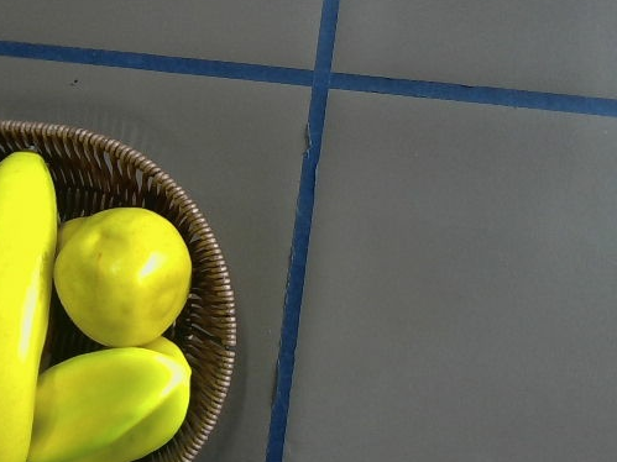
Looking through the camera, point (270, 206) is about 35.7 centimetres away.
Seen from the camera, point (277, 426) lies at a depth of 36.1 centimetres.
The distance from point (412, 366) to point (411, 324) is 2.6 centimetres.
